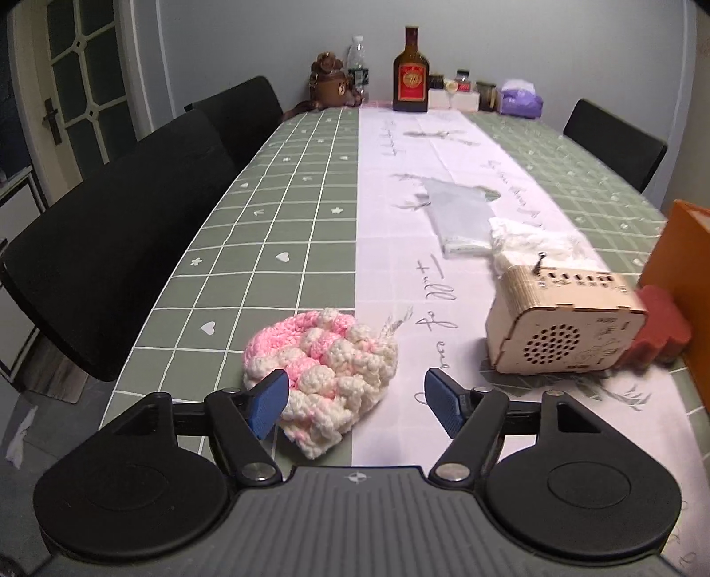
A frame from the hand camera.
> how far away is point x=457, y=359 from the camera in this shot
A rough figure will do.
Close to 23 centimetres.
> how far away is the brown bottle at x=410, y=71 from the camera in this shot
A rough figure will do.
Close to 71 centimetres.
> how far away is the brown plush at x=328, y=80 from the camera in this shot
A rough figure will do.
Close to 79 centimetres.
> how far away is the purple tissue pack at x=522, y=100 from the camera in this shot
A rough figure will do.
Close to 81 centimetres.
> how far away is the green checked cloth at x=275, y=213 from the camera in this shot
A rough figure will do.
Close to 39 centimetres.
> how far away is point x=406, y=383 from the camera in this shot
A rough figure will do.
Close to 22 centimetres.
